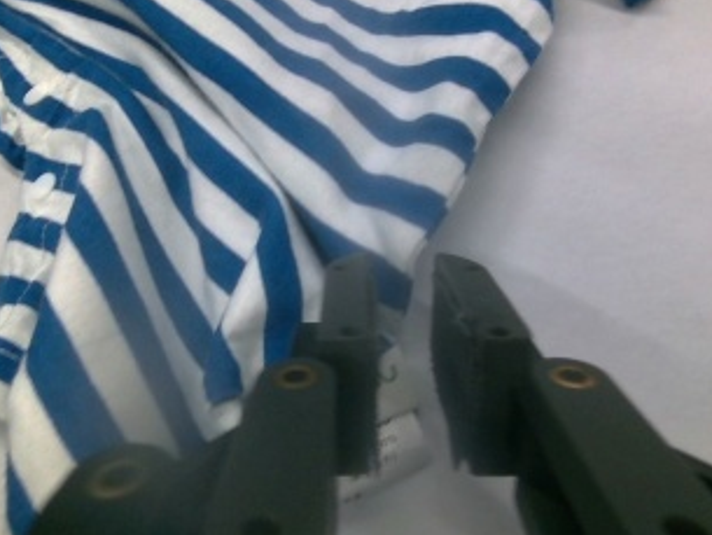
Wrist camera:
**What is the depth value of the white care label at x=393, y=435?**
Maybe 112mm.

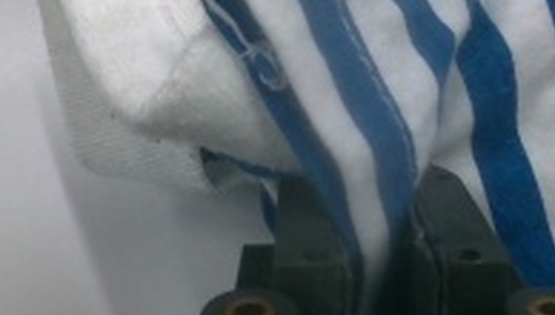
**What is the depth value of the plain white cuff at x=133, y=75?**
Maybe 96mm.

